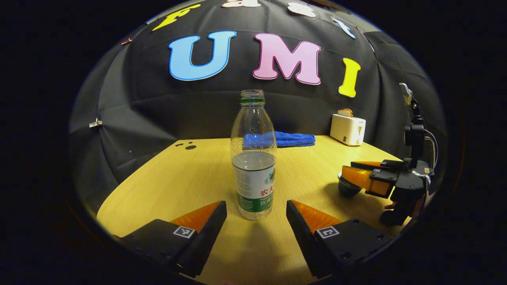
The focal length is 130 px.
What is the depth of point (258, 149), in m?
0.138
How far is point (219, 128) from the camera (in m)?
0.572
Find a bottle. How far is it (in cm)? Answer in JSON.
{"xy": [252, 133], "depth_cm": 13.3}
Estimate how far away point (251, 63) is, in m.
0.437
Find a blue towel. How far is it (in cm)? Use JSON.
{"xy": [287, 139], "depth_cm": 53.4}
